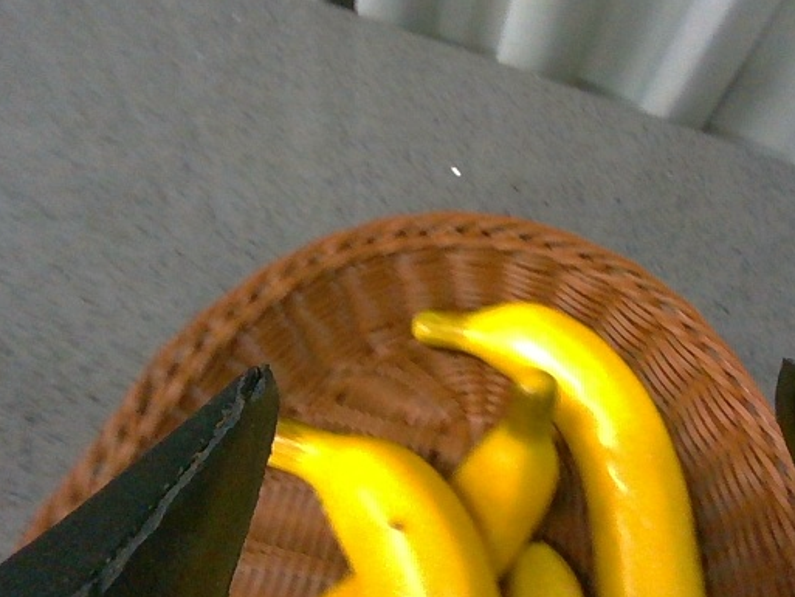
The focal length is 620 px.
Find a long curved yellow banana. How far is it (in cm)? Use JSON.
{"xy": [403, 527], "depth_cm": 19.2}
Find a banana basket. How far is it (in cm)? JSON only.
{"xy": [324, 314], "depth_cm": 26.8}
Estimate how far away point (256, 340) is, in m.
0.245
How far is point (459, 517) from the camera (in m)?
0.199
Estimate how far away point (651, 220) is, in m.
0.375
